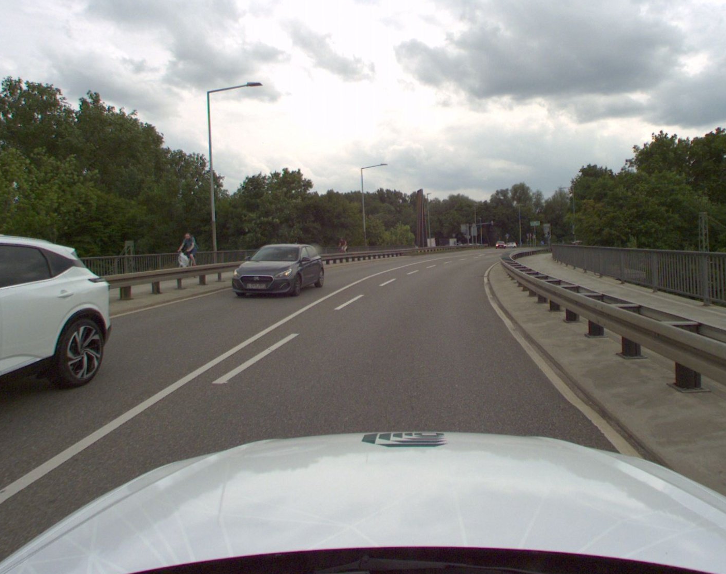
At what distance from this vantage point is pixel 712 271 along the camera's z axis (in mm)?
8764

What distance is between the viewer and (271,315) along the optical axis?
10.3 m

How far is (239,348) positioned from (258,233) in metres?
37.3

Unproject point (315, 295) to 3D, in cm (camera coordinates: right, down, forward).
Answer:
(-126, 20, 1395)

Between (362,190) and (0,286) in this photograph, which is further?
(362,190)

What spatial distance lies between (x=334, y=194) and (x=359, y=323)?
44025mm

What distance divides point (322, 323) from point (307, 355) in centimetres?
263

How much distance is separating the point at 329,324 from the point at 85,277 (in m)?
4.28

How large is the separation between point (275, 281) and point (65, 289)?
8.75m

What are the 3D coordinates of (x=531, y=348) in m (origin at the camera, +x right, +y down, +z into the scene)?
(2.37, 0.84, 7.01)

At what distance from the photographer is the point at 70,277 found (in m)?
5.54

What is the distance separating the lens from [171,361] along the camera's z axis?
6.57 metres

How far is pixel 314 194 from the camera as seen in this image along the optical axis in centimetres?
5049

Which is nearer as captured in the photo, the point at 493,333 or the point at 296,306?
the point at 493,333

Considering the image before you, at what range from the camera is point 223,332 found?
8.63 m

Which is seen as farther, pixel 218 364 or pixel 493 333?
pixel 493 333

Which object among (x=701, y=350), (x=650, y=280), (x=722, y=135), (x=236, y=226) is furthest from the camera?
(x=722, y=135)

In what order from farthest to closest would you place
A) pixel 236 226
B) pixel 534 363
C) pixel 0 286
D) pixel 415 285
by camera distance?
pixel 236 226 → pixel 415 285 → pixel 534 363 → pixel 0 286

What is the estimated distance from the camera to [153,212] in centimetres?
5529

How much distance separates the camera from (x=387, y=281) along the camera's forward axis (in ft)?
59.8

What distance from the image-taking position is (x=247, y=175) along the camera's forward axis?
47778mm

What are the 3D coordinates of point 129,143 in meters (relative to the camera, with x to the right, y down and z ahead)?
(-33.97, -20.74, 74.09)

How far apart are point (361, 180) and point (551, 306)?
3924 centimetres
